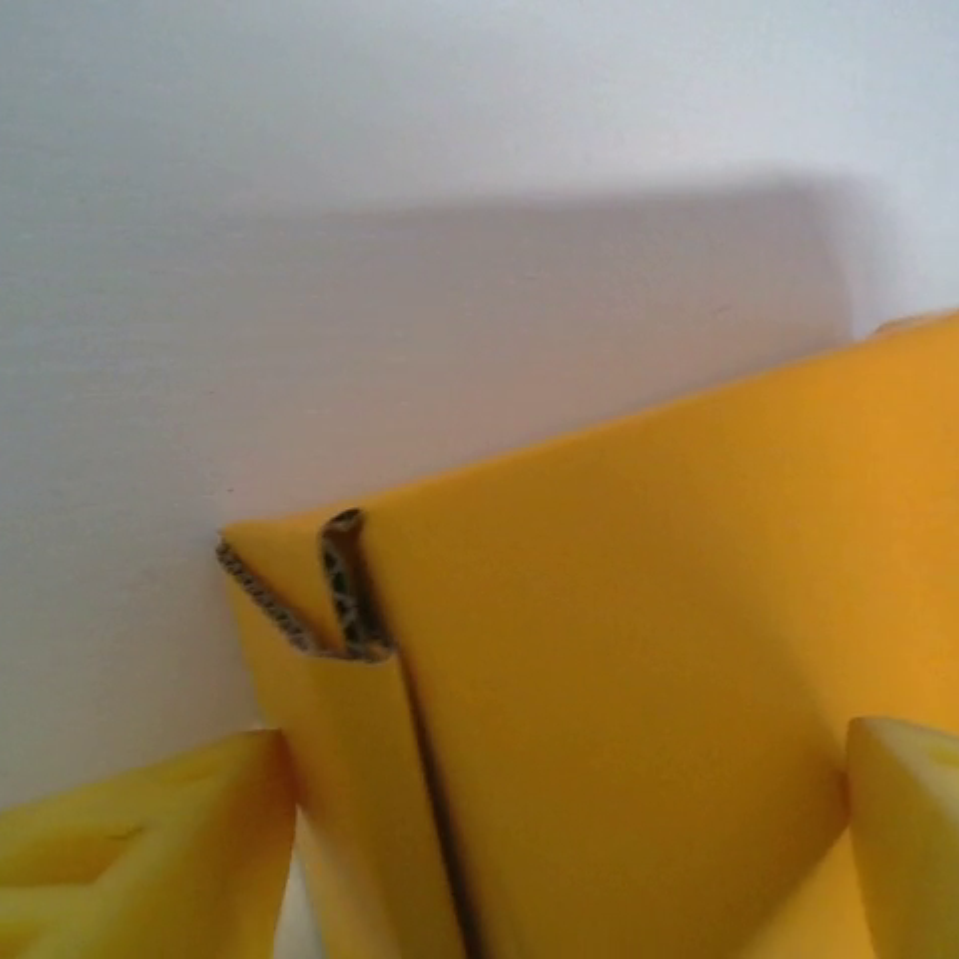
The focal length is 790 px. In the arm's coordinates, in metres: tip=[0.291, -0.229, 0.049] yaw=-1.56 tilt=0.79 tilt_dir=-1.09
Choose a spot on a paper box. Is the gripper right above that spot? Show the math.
Paper box: at (706, 660)
Going straight down, the gripper lands at: (556, 770)
Gap right in the image ≈ 0.011 m
Gap up in the image ≈ 0.014 m
Image right, in the arm's axes = (cos(yaw), sin(yaw)) = (cos(-1.56), sin(-1.56)) = (0.011, -1.000)
Image up, in the arm's axes = (-sin(yaw), cos(yaw)) = (1.000, 0.011)
Move = gap right * image right + gap up * image up = 0.011 * (0.011, -1.000) + 0.014 * (1.000, 0.011) = (0.014, -0.011) m
Goal = tip + move = (0.291, -0.229) + (0.014, -0.011) = (0.305, -0.240) m
Distance to move = sqrt(0.014^2 + (-0.011)^2) = 0.018 m
Lined up (within 0.02 m)? 0.018 < 0.02, so yes
